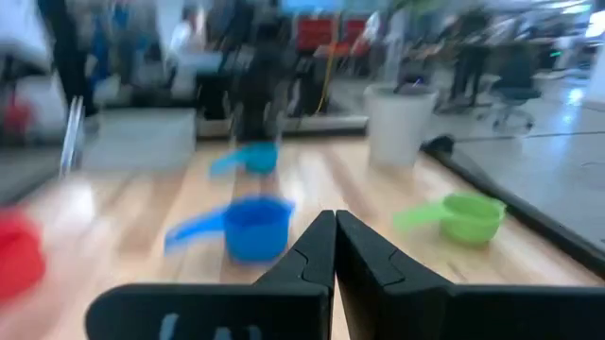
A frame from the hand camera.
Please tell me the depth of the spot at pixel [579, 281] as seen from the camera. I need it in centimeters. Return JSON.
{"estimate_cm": 32.0}
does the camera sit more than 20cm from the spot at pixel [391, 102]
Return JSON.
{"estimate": true}
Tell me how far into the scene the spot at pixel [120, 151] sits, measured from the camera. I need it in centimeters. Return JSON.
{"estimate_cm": 55.0}
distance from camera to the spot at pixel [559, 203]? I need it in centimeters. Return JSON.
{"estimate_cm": 228.2}
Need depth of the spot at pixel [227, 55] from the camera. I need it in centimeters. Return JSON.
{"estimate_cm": 52.3}
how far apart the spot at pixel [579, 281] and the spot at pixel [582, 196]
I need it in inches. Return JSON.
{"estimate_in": 109.6}
